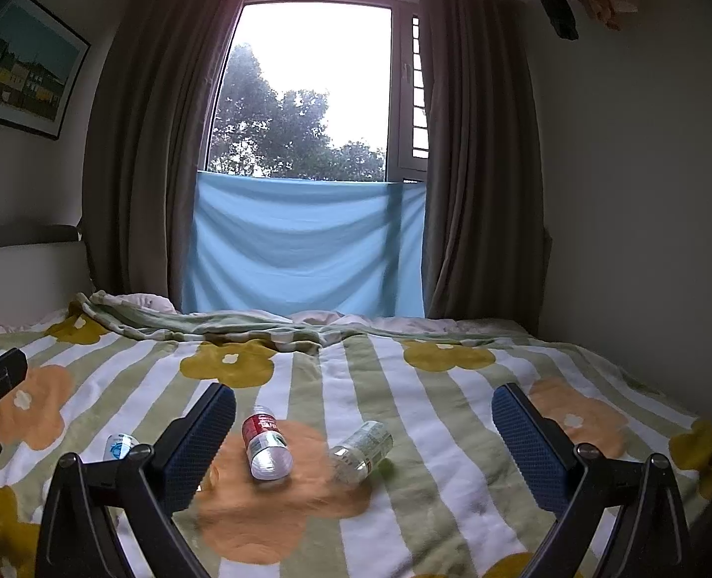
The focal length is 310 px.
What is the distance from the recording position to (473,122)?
3.503ft

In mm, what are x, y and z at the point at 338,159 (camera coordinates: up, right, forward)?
(583, -81, 1289)

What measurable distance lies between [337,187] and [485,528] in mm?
1272

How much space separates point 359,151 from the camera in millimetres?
1297

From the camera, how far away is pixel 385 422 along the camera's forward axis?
51.5 centimetres

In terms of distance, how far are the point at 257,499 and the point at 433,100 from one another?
1.426 m

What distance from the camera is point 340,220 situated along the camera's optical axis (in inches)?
50.90

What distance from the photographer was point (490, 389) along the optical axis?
0.581 metres

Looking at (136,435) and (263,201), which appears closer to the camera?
(136,435)

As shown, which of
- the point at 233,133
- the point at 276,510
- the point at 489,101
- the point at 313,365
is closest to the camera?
the point at 276,510

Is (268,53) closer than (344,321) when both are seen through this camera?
No

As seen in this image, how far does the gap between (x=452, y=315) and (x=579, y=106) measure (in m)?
1.075

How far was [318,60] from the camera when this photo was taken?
3.880 feet

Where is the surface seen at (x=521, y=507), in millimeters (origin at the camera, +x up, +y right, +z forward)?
(-292, 221, 283)

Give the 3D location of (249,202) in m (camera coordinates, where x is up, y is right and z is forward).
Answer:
(0.371, -0.456, 1.218)

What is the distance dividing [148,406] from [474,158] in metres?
1.332

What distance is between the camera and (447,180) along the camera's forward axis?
45.39 inches

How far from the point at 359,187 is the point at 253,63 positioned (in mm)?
863

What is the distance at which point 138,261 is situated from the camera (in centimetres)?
97.0

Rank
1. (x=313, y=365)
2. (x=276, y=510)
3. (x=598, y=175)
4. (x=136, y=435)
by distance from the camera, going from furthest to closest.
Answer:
1. (x=598, y=175)
2. (x=313, y=365)
3. (x=136, y=435)
4. (x=276, y=510)

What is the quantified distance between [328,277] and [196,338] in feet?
2.166

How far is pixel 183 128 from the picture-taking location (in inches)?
37.52
